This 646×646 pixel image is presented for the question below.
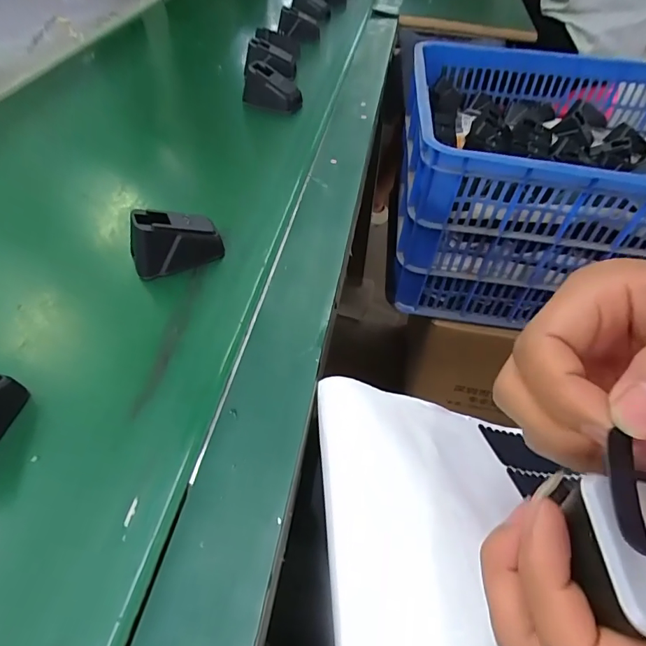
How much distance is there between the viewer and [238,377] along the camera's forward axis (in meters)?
0.28

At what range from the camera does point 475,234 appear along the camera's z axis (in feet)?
2.06

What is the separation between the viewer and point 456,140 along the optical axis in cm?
75.5

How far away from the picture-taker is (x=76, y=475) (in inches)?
9.47

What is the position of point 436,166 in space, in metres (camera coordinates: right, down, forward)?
(0.144, -0.200, 0.561)

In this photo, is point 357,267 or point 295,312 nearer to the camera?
point 295,312

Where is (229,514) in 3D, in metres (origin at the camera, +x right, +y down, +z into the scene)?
(-0.048, 0.098, 0.225)

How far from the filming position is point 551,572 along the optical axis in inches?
5.14

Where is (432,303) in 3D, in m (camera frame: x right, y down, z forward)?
(0.186, -0.033, 0.751)

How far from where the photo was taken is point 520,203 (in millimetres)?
589

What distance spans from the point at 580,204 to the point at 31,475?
2.111 ft

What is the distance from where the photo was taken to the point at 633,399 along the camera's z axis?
13.6cm

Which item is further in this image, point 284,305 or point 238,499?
point 284,305

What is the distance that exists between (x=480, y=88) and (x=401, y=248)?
36.2 cm

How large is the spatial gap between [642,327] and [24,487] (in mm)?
299

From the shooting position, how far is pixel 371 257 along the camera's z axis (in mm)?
1599

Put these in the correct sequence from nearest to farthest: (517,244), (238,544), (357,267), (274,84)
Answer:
(238,544)
(274,84)
(517,244)
(357,267)

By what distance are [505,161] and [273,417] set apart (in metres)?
0.45

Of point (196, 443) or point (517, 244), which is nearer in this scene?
point (196, 443)

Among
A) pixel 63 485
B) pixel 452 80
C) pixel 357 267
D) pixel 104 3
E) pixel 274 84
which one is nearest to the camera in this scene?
pixel 63 485

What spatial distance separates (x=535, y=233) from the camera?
62.4cm

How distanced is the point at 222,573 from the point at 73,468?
0.342 feet

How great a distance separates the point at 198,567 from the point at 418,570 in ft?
0.36
